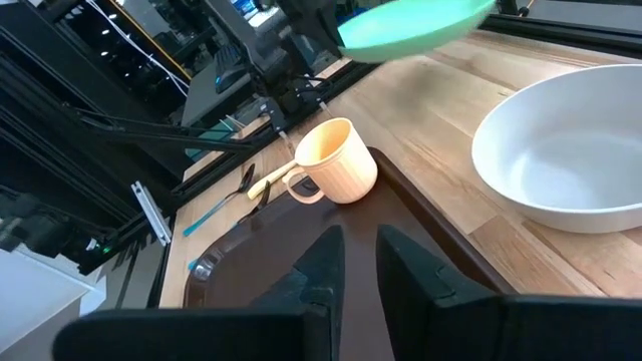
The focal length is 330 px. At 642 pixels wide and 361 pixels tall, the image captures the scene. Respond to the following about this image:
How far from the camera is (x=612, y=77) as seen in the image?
29.4cm

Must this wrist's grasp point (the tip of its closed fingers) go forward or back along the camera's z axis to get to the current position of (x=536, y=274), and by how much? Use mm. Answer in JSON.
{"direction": "forward", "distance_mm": 163}

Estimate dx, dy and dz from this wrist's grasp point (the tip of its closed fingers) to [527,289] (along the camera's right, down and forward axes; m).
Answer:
(0.155, 0.071, 0.159)

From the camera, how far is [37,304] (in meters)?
2.63

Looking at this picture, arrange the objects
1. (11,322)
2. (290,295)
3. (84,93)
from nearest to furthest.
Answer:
1. (290,295)
2. (84,93)
3. (11,322)

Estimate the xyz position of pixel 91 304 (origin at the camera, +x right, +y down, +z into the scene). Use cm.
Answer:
(-189.0, 98.4, 258.2)

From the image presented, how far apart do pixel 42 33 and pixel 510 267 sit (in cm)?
309.4

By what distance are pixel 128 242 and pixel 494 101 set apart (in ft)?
2.69

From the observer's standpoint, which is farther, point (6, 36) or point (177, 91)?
point (177, 91)

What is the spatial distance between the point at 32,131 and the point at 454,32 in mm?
2859

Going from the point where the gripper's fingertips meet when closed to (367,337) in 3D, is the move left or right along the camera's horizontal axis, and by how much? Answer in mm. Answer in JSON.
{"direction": "right", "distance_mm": 28}

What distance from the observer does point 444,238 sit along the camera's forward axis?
326mm

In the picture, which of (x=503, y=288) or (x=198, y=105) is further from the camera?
(x=198, y=105)

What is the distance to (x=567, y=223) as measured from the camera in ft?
0.82

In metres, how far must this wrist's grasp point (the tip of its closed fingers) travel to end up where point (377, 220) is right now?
0.30

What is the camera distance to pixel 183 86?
11.319 ft

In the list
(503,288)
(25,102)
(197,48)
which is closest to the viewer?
(503,288)

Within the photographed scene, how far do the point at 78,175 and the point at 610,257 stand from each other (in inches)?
121.68

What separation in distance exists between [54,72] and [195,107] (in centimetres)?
186.4

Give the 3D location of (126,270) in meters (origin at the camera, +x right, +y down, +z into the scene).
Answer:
(-1.681, 0.743, 2.706)

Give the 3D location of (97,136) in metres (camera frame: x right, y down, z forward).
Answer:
(-0.439, -0.085, 0.616)

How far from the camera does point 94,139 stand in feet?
2.02

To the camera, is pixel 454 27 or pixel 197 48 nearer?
pixel 454 27

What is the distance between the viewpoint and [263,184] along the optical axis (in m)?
0.60

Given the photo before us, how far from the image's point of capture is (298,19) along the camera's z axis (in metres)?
0.44

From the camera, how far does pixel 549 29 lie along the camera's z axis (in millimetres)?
464

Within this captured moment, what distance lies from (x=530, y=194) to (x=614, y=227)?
84 mm
